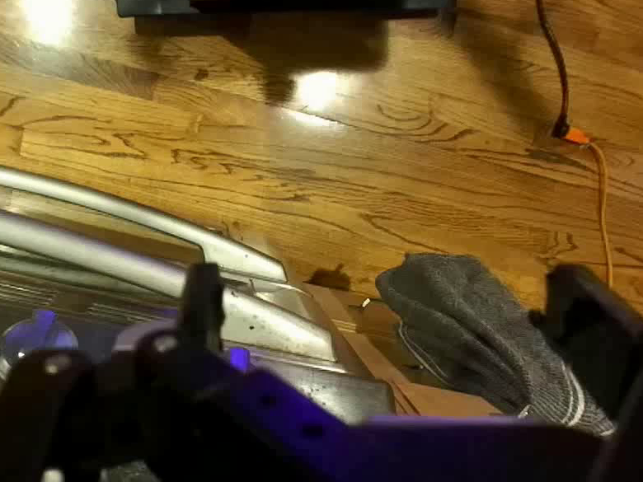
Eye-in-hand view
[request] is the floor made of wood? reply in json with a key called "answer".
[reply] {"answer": "yes"}
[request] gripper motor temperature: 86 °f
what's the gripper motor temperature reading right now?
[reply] the gripper motor is reading 86 °f.
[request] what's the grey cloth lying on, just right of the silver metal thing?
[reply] on some brown cardboard
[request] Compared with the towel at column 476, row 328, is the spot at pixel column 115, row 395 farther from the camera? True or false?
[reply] false
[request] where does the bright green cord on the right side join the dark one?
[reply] the cord is actually orange, and it meets the dark one near the upper right, over the wood floor.
